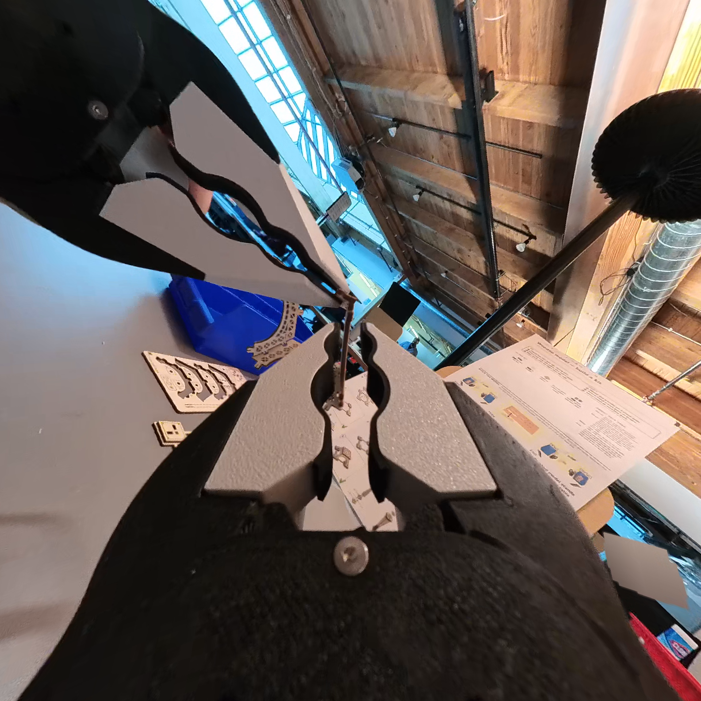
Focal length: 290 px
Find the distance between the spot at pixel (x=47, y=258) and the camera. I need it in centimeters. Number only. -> 32.3
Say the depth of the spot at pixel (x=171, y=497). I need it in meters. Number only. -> 0.062
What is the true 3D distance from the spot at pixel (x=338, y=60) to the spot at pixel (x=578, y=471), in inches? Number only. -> 230.2
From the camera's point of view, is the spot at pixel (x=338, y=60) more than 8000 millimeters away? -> Nope.
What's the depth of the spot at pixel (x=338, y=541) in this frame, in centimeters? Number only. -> 5.2
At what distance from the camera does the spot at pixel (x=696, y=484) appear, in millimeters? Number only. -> 4448
